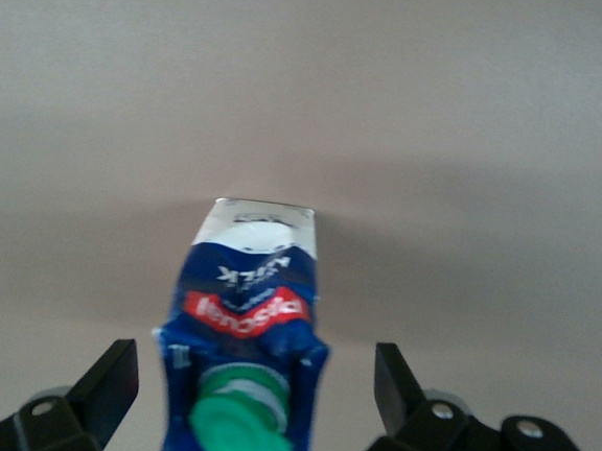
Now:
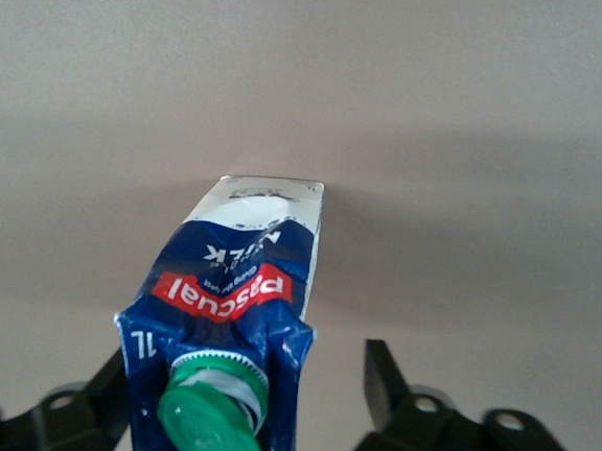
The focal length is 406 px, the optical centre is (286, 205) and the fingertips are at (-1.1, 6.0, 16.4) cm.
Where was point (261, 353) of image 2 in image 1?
[284, 366]
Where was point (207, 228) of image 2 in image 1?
[218, 250]
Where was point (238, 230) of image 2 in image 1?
[247, 253]
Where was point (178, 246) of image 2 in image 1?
[195, 267]
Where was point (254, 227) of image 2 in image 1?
[261, 250]
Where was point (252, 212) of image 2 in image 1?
[258, 237]
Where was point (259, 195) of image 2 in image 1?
[262, 221]
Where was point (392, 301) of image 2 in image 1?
[371, 322]
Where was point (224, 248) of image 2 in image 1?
[235, 270]
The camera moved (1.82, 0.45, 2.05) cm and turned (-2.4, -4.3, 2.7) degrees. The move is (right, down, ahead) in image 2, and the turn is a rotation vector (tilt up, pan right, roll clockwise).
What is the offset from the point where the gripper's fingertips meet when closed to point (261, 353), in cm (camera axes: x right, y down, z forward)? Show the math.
Match in image 1: (284, 366)
Lens distortion: small
Corrected for the turn = (284, 366) rotated by (2.4, 4.3, -2.7) degrees = (321, 346)
Parallax in x = 321 − 261 = 60 px
Pixels from centre = 321 − 286 = 35 px
Depth = (focal length × move right − pixels from centre × move ahead) / parallax = (406 × 1.82 − 35 × 2.05) / 60 = (738.92 − 71.75) / 60 = 667.17 / 60 = 11.1 cm
Right of the camera = (x − centre x) × depth / focal length = (261 − 286) × 11.1 / 406 = -0.7 cm
Down from the camera = (y − centre y) × depth / focal length = (353 − 205) × 11.1 / 406 = 4.0 cm
From the fingertips = (right, down, depth) − fingertips = (-0.7, 4.0, 11.1) − (-1.1, 6.0, 16.4) = (0.4, -2.0, -5.3) cm
Is that point where the fingertips would close? no
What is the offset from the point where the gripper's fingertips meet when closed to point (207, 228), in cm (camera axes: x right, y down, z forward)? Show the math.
Match in image 1: (218, 250)
Lens distortion: small
Corrected for the turn = (218, 250) rotated by (2.4, 4.3, -2.7) degrees = (251, 235)
Parallax in x = 251 − 207 = 44 px
Pixels from centre = 251 − 286 = -35 px
Depth = (focal length × move right − pixels from centre × move ahead) / parallax = (406 × 1.82 − (-35) × 2.05) / 44 = (738.92 − (-71.75)) / 44 = 810.67 / 44 = 18.4 cm
Right of the camera = (x − centre x) × depth / focal length = (207 − 286) × 18.4 / 406 = -3.6 cm
Down from the camera = (y − centre y) × depth / focal length = (228 − 205) × 18.4 / 406 = 1.0 cm
From the fingertips = (right, down, depth) − fingertips = (-3.6, 1.0, 18.4) − (-1.1, 6.0, 16.4) = (-2.5, -5.0, 2.0) cm
Is that point where the fingertips would close? no
